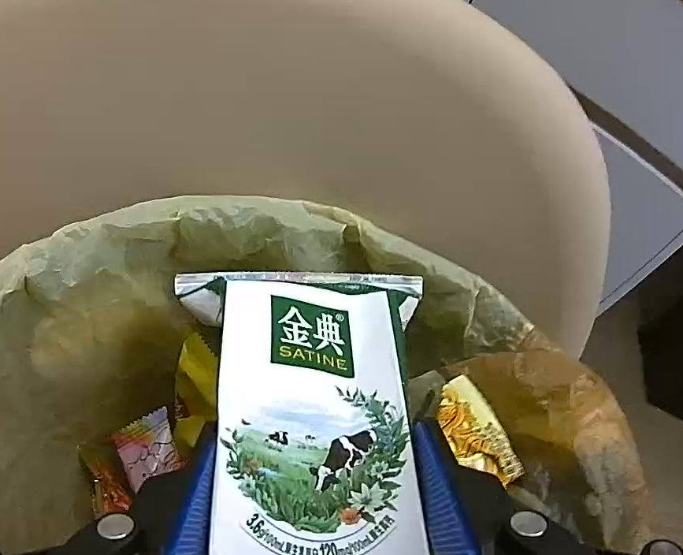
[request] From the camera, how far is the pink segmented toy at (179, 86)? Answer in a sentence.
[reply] I can't spot any pink segmented toy.
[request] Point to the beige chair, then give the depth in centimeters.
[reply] (205, 114), 15.5 centimetres
